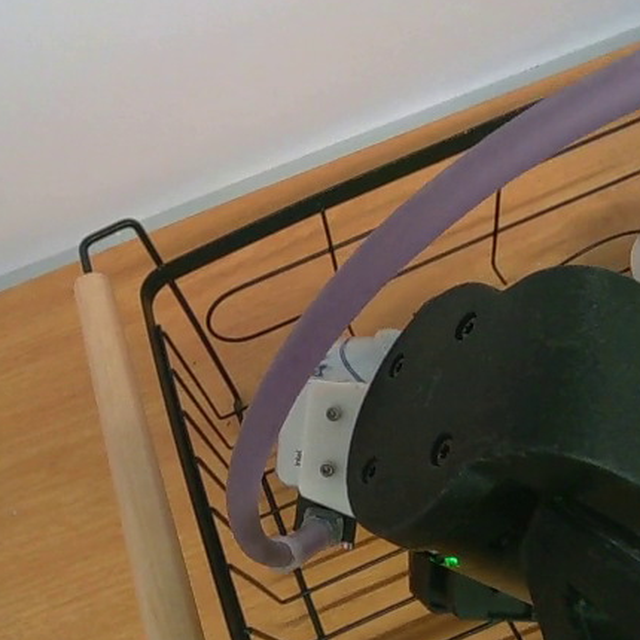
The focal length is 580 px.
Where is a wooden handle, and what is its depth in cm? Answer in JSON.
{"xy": [162, 588], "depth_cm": 19.5}
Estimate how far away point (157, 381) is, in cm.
47.8
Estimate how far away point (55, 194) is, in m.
0.55
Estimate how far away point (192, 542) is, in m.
0.40
